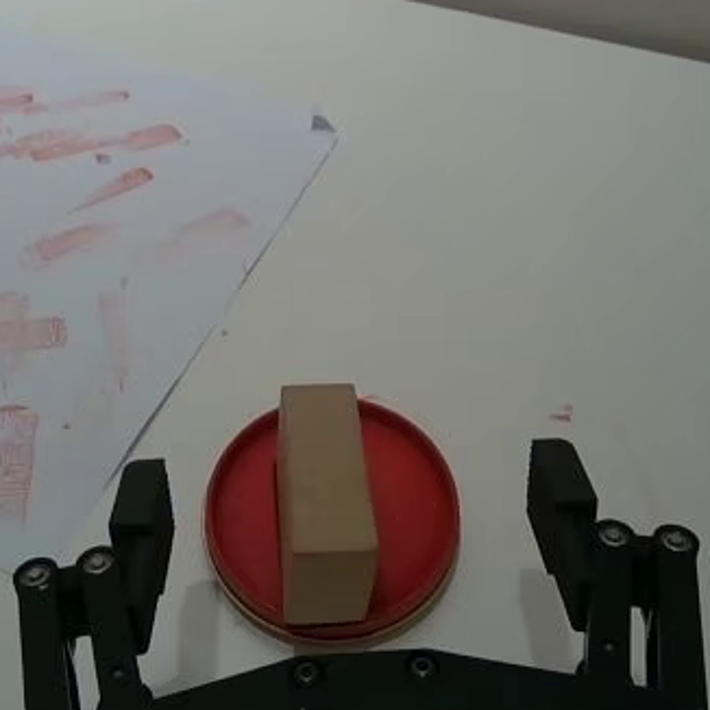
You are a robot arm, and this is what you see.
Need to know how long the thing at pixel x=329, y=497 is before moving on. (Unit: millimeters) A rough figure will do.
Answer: 52 mm
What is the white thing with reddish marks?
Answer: a sheet of paper
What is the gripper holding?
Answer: nothing
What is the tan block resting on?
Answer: a round red dish
